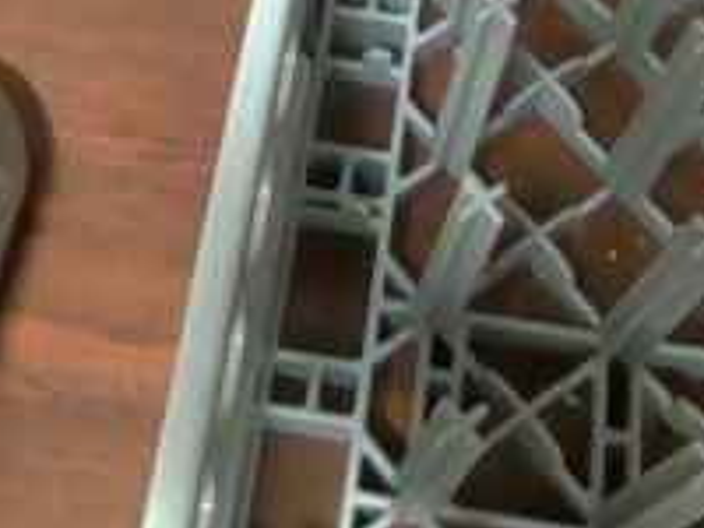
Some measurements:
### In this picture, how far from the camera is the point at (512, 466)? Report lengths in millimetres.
approx. 319 mm

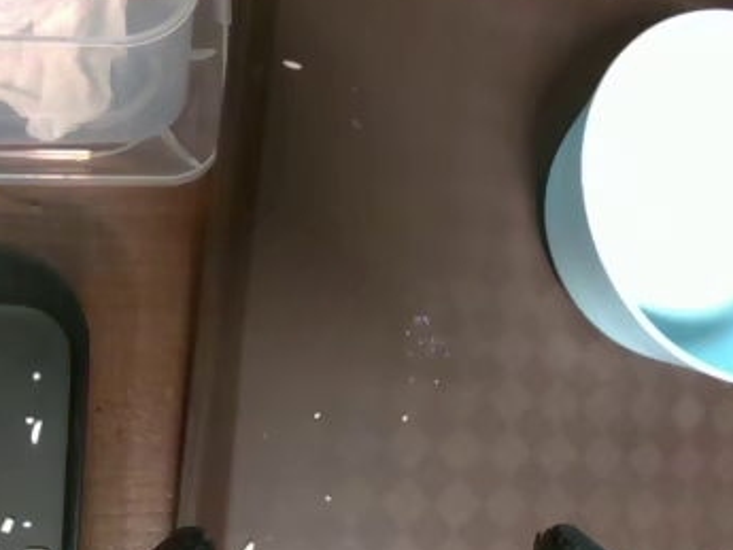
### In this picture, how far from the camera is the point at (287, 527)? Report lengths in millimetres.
approx. 207 mm

